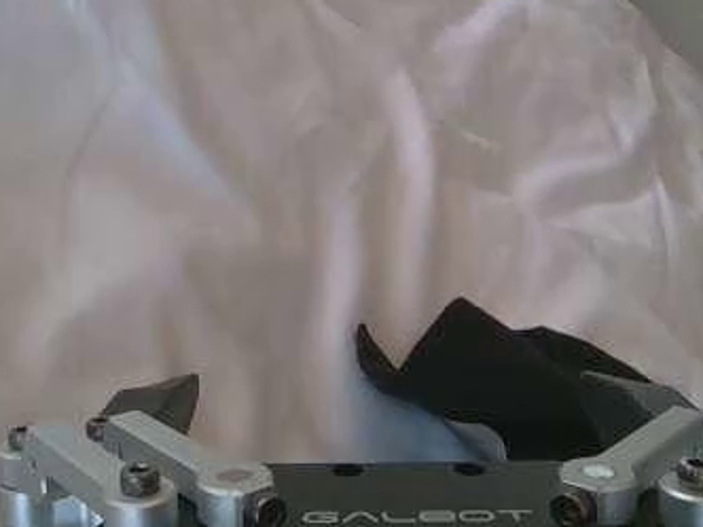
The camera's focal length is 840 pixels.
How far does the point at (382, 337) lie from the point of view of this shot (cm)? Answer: The depth is 29.4 centimetres.
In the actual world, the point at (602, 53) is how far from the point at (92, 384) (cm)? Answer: I'd say 79.0 centimetres.
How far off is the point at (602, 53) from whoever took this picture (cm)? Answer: Somewhere near 87.1 centimetres.
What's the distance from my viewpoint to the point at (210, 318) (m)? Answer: Depth: 0.235 metres.
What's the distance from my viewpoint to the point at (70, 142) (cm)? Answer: Looks like 22.9 centimetres.
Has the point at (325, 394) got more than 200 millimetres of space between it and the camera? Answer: yes
